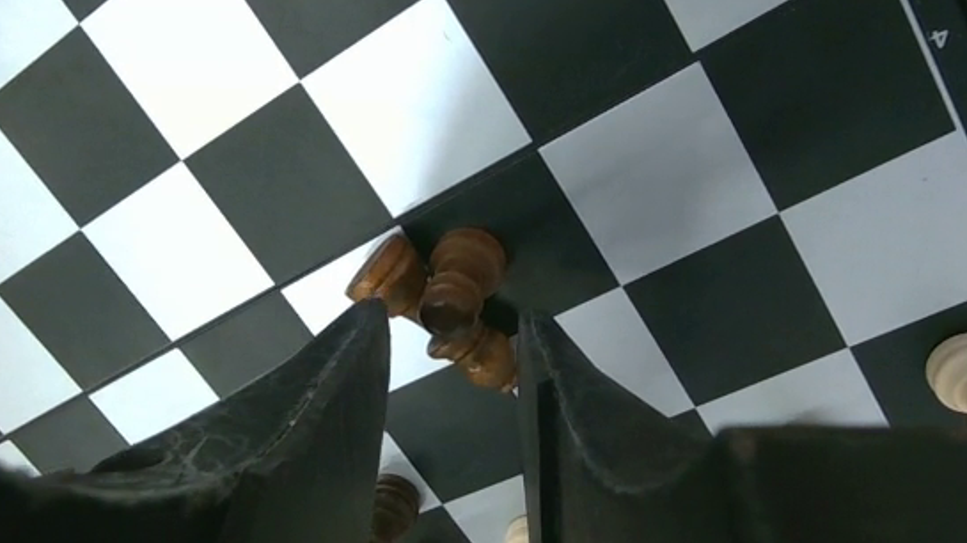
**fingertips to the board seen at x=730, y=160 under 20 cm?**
yes

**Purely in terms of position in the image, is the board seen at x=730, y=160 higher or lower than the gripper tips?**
higher

